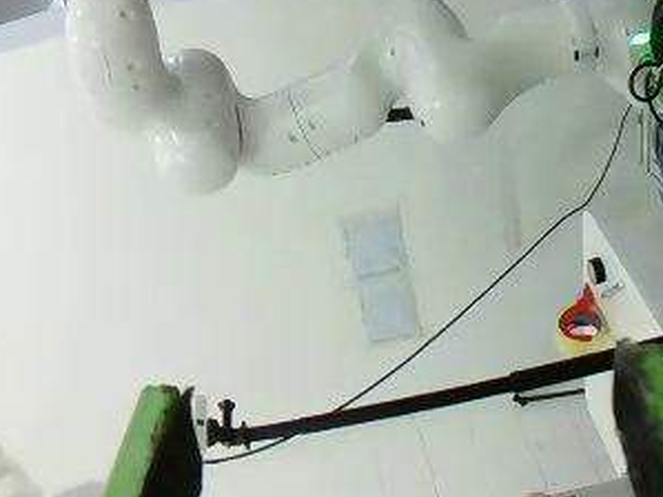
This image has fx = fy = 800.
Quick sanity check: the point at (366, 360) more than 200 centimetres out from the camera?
Yep

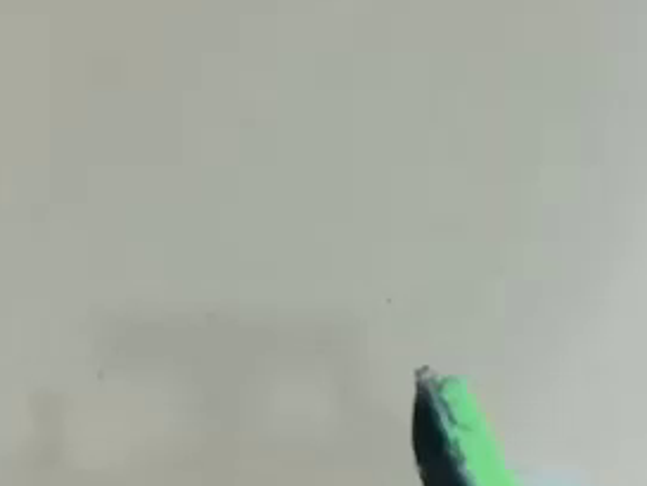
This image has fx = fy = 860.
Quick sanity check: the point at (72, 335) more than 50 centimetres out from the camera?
Nope

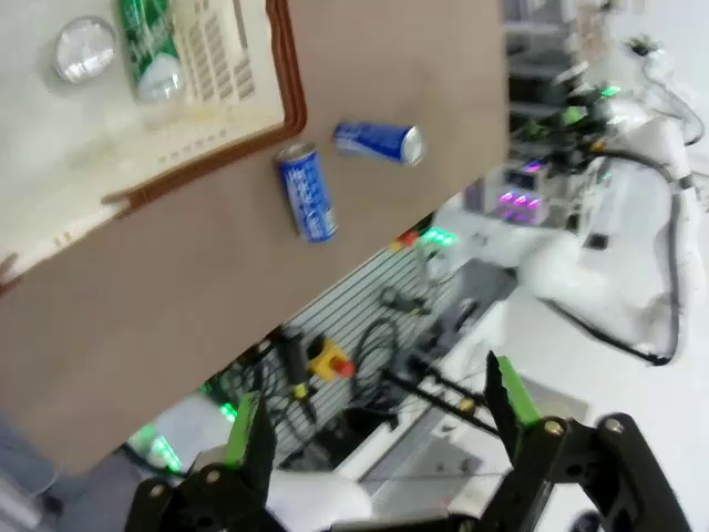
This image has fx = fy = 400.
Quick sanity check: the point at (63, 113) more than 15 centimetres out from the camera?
Yep

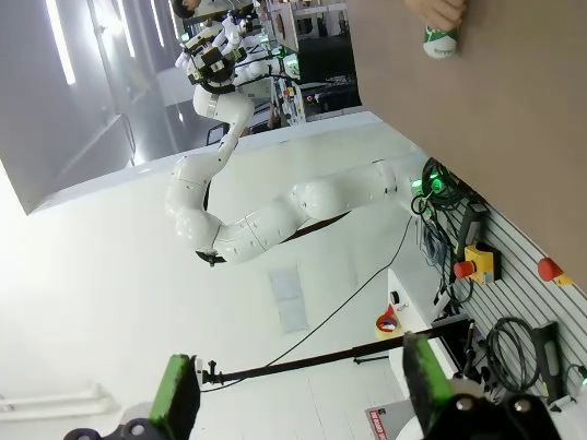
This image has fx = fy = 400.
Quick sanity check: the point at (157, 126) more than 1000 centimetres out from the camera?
Nope

